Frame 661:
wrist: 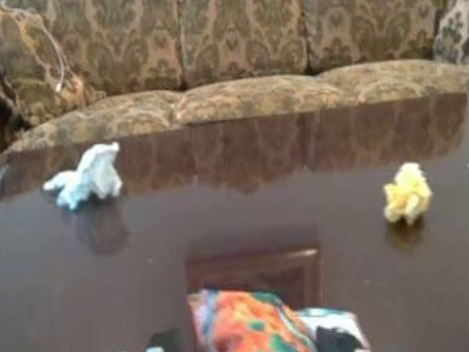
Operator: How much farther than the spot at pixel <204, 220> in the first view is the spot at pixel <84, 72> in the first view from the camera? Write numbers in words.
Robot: One hundred twenty-six centimetres
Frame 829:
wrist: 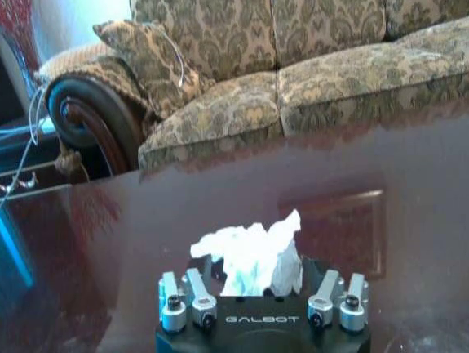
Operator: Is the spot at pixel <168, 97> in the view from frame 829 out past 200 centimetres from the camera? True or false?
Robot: False
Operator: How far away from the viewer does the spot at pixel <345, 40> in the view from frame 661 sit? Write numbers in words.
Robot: One hundred seventy-one centimetres
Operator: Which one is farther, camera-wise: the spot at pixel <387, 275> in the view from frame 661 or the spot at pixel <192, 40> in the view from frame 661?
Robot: The spot at pixel <192, 40> in the view from frame 661
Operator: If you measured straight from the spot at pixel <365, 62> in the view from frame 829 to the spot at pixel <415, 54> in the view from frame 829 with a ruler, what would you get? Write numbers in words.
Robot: Fifteen centimetres
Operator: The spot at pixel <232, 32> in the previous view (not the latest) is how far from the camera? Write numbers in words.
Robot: One hundred seventy-one centimetres
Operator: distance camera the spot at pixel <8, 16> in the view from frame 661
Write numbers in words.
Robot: One hundred thirty-three centimetres
